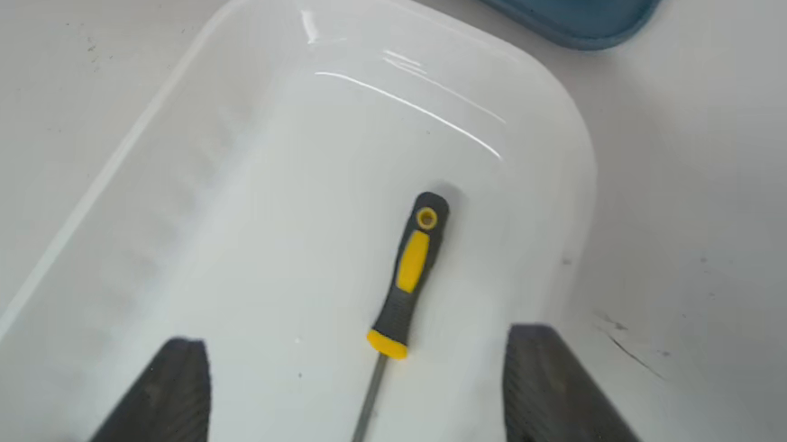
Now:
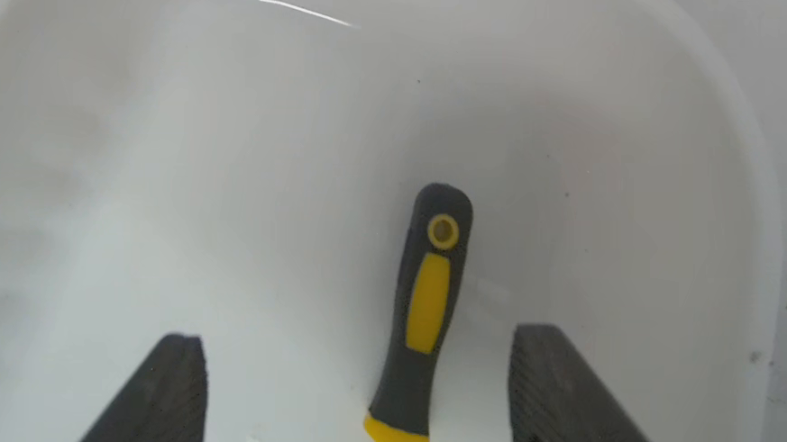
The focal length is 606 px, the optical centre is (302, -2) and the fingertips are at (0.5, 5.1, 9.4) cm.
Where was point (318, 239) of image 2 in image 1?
[350, 219]
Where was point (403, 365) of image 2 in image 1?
[395, 299]
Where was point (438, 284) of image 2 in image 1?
[420, 249]
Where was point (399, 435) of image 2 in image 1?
[389, 343]
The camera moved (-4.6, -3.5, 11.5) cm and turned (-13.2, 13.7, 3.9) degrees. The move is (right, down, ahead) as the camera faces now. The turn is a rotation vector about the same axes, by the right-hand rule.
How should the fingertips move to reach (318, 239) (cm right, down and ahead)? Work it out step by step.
Same point in image 1: (350, 219)
Lens distortion: small
With the camera's turn undone = (350, 219) rotated by (13.2, -13.7, -3.9) degrees = (215, 72)
Disparity in y = 72 - 239 = -167 px
Pixels from centre = 72 - (-2) = 74 px
Depth = (focal length · move down - pixels from centre · move ahead) / disparity = (606 · (-3.5) - 74 · 11.5) / (-167) = (-2121 - 851) / (-167) = -2972 / (-167) = 17.8 cm
Right of the camera ≈ 0.4 cm
Down from the camera ≈ 6.6 cm
Offset = (right, down, depth) - fingertips = (0.4, 6.6, 17.8) - (0.5, 5.1, 9.4) = (-0.1, 1.5, 8.4) cm
If I closed now, would that point be between the fingertips? no
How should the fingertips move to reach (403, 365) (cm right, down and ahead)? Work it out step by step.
Same point in image 1: (395, 299)
Lens distortion: small
With the camera's turn undone = (395, 299) rotated by (13.2, -13.7, -3.9) degrees = (261, 136)
Disparity in y = 136 - 365 = -229 px
Pixels from centre = 136 - (-2) = 138 px
Depth = (focal length · move down - pixels from centre · move ahead) / disparity = (606 · (-3.5) - 138 · 11.5) / (-229) = (-2121 - 1587) / (-229) = -3708 / (-229) = 16.2 cm
Right of the camera ≈ 2.7 cm
Down from the camera ≈ 9.1 cm
Offset = (right, down, depth) - fingertips = (2.7, 9.1, 16.2) - (0.5, 5.1, 9.4) = (2.2, 4.0, 6.8) cm
If I closed now, would that point be between the fingertips? no
